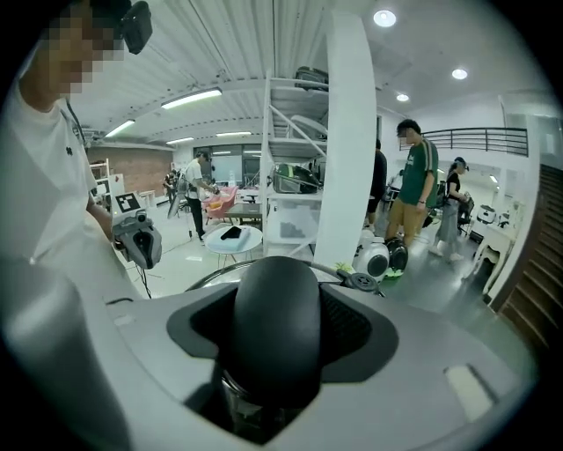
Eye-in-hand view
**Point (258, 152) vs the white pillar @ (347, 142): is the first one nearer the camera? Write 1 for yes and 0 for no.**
0

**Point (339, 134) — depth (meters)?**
0.671 meters.

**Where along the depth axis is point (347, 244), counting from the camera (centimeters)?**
88.7 centimeters.

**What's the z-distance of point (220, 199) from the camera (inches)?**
118.3 inches.

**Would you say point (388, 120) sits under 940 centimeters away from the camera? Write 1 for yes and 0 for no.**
1

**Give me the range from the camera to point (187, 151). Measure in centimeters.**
498.0 centimeters.

